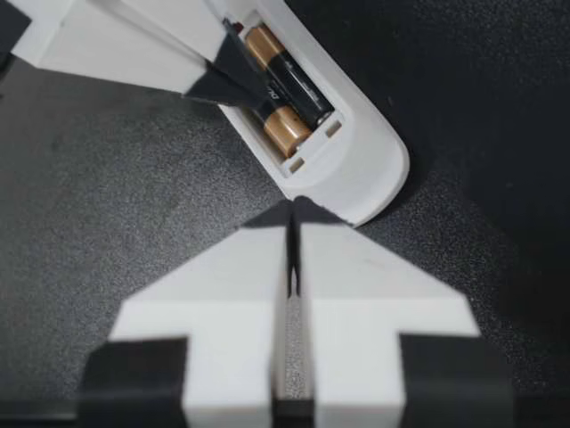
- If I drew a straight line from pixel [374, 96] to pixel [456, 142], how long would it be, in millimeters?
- About 37 millimeters.
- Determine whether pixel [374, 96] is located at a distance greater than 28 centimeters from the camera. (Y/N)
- N.
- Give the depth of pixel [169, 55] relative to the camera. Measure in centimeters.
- About 15.0 centimeters.
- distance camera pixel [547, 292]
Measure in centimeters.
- About 19.1 centimeters.
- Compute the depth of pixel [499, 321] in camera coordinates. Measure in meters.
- About 0.198 meters.
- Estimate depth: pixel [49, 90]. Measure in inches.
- About 12.4 inches.
